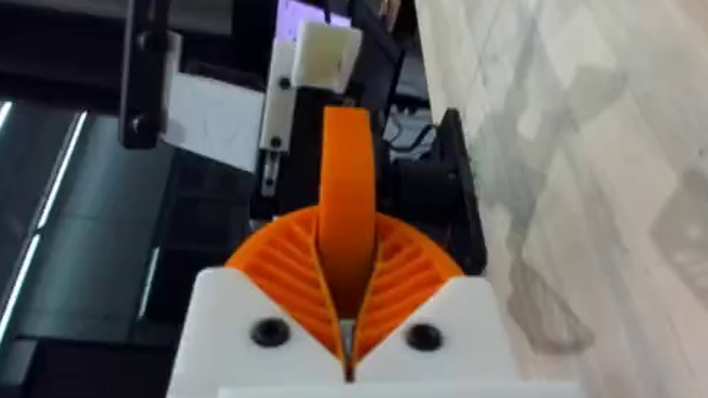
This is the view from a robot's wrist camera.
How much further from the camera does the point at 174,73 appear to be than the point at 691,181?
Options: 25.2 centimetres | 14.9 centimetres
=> 14.9 centimetres
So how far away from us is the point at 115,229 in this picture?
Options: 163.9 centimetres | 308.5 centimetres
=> 308.5 centimetres
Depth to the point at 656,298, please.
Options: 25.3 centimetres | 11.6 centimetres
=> 25.3 centimetres
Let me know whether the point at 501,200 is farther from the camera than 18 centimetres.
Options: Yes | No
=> Yes
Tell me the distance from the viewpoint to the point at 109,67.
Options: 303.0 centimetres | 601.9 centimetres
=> 303.0 centimetres
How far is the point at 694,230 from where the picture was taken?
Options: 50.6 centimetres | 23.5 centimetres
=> 23.5 centimetres
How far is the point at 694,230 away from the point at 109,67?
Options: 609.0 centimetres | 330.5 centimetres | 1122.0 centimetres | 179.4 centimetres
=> 330.5 centimetres
